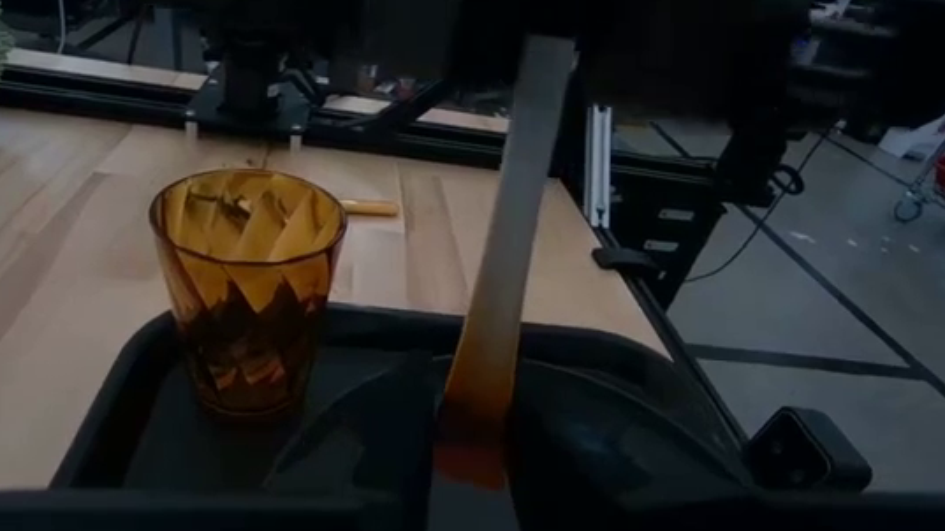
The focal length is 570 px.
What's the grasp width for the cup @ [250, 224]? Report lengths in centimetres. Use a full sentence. To fit around the cup @ [250, 224], the fingers should spread 7.8 cm.
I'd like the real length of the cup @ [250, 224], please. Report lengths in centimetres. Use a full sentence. The actual length of the cup @ [250, 224] is close to 12.8 cm.
